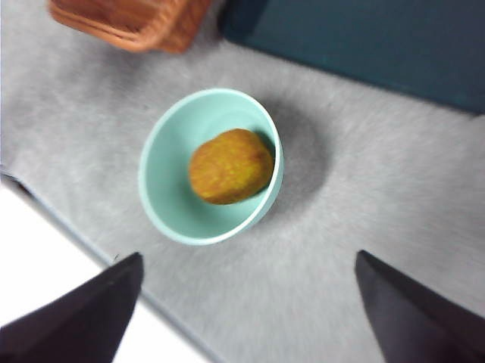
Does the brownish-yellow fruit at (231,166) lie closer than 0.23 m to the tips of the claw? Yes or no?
yes
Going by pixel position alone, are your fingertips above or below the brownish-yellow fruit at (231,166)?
In the image, the fingertips are below the brownish-yellow fruit at (231,166).
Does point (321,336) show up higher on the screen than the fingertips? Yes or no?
No.
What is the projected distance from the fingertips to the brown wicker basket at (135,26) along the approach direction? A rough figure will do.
33 cm ahead.
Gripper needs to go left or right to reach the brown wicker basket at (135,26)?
Looks like left.
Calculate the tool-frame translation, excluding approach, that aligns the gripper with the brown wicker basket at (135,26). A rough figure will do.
Go 13 cm to the left and 10 cm up.
